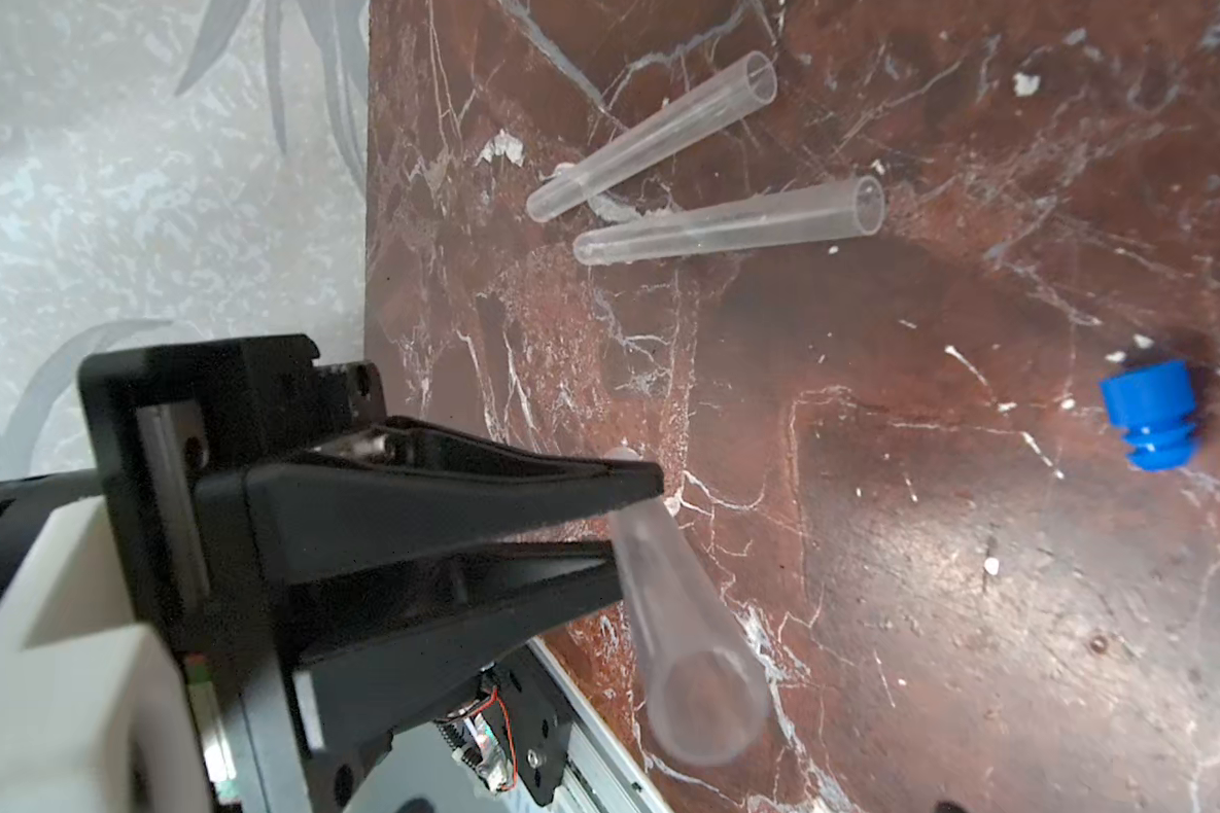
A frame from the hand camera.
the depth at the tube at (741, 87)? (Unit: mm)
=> About 228 millimetres.
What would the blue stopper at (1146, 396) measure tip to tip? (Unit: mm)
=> About 21 millimetres.
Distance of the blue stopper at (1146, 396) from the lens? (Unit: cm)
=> About 14.5 centimetres.
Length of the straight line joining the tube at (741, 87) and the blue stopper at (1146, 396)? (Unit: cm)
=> About 15.0 centimetres.
